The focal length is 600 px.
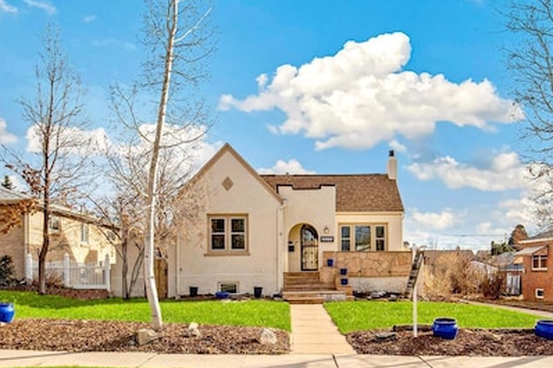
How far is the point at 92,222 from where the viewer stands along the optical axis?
25072 mm

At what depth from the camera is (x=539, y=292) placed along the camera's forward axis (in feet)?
101

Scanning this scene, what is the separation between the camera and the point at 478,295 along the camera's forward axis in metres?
32.7

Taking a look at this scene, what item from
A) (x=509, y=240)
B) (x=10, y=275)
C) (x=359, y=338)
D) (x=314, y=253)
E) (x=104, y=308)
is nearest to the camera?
(x=359, y=338)

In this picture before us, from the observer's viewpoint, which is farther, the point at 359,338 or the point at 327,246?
the point at 327,246

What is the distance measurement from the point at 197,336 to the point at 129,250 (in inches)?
541

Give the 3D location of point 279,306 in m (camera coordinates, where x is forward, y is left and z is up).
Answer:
(19.52, -0.12, -4.01)

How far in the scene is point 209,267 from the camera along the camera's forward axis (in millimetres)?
24530

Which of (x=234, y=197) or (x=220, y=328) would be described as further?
(x=234, y=197)

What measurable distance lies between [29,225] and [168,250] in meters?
5.43

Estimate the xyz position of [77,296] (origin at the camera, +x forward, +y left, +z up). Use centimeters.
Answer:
(2331, 767, -435)

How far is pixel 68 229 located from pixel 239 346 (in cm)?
1871

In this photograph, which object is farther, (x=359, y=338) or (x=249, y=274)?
(x=249, y=274)

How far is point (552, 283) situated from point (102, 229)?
21874 millimetres

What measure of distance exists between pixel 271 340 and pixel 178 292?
1343cm

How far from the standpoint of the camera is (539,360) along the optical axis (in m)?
10.3

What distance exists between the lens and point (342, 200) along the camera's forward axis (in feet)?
95.5

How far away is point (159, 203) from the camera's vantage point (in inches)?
891

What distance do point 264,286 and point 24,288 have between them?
907 cm

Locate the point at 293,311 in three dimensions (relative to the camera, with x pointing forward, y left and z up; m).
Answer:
(18.59, -0.55, -3.99)

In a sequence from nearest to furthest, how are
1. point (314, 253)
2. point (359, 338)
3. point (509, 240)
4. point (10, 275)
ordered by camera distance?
point (359, 338)
point (10, 275)
point (314, 253)
point (509, 240)

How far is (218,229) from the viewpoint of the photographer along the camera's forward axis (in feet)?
82.0

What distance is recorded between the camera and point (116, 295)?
2481 centimetres
